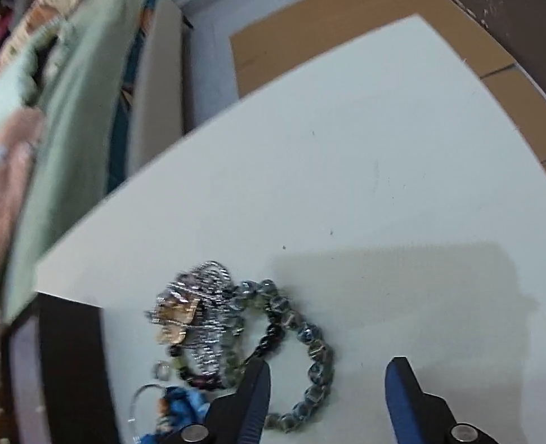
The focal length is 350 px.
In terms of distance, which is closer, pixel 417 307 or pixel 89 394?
pixel 417 307

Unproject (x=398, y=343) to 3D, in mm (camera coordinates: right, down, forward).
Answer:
(49, 48, 124)

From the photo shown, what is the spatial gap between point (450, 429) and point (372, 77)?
0.580 ft

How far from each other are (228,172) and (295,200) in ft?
0.18

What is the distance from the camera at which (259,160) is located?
0.652 feet

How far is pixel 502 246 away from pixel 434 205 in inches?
1.35

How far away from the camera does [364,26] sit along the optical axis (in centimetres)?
83.1

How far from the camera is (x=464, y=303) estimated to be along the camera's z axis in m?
0.12

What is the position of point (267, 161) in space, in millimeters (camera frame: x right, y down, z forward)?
(-4, -34, 196)

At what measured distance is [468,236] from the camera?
0.408ft

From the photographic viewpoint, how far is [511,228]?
11.5cm

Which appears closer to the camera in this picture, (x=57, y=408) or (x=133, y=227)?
(x=57, y=408)

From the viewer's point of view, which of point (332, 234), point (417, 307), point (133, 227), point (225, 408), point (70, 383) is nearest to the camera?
point (225, 408)

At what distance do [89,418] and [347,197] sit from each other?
8.09 inches

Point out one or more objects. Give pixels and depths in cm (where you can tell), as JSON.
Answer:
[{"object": "dark glass bead bracelet", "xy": [303, 359]}, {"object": "box", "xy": [65, 377], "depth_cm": 17.7}]

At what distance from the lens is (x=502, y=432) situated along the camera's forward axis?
0.09 metres

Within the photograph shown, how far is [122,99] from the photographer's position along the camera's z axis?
677 millimetres

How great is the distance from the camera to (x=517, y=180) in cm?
12.0
